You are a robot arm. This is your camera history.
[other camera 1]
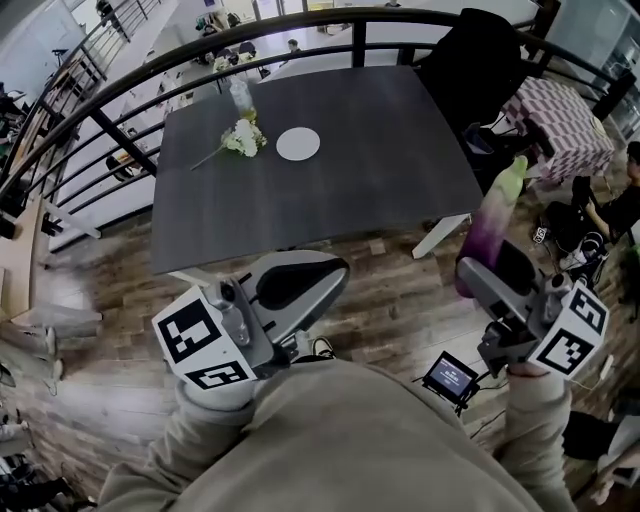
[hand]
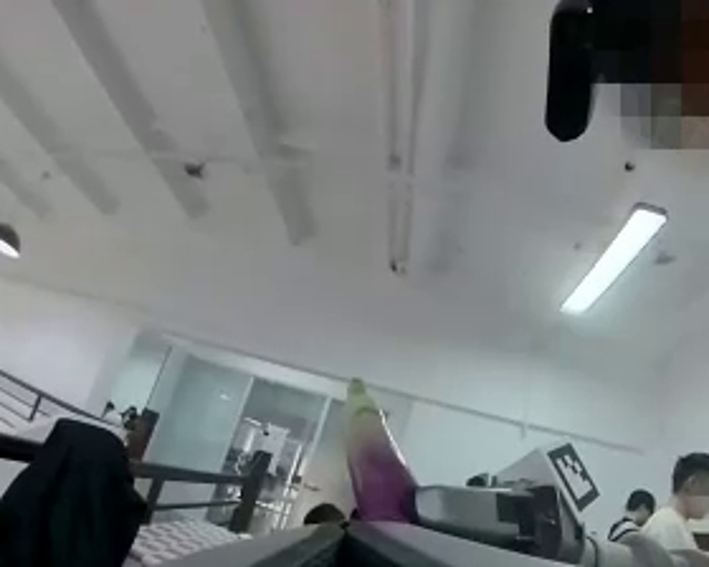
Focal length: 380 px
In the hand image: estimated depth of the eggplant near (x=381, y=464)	0.22 m
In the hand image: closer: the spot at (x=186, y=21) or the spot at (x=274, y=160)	the spot at (x=186, y=21)
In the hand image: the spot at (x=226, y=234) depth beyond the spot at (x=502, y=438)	1.60 m
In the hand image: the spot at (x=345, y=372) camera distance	3.67 m
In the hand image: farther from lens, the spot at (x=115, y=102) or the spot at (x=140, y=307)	the spot at (x=140, y=307)
